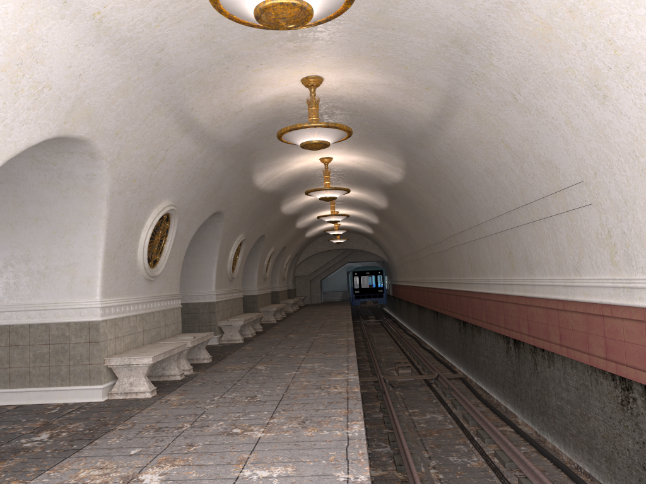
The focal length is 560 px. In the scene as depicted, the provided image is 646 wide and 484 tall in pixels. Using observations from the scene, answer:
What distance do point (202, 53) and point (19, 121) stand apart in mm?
2043

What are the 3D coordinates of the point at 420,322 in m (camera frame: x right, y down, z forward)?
(3.64, 3.00, 20.87)

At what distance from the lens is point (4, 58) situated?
403cm

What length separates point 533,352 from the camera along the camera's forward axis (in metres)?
8.11

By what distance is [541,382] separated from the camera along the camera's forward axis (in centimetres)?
783

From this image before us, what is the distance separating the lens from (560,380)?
7.11 meters

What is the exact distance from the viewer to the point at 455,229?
11680mm

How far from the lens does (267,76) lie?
7.08 m

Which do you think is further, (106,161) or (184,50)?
(106,161)

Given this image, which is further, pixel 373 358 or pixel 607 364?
pixel 373 358

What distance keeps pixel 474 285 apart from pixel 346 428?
6.77m

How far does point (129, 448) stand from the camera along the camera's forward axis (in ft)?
15.4

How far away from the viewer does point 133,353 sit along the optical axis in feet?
23.7

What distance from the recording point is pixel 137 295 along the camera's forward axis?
8108 millimetres

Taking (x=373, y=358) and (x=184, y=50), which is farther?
(x=373, y=358)

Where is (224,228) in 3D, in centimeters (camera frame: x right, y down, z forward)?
(-219, -30, 1251)

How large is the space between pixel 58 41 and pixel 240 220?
9.19 meters

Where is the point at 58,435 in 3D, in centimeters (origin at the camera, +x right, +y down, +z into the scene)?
(-248, 182, 526)

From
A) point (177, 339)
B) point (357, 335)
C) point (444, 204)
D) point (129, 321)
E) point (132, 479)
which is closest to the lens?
point (132, 479)

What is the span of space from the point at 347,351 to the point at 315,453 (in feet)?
20.1

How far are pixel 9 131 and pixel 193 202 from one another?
515 centimetres

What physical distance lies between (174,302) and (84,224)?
10.7ft

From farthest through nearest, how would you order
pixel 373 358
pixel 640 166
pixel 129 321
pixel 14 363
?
pixel 373 358
pixel 129 321
pixel 14 363
pixel 640 166
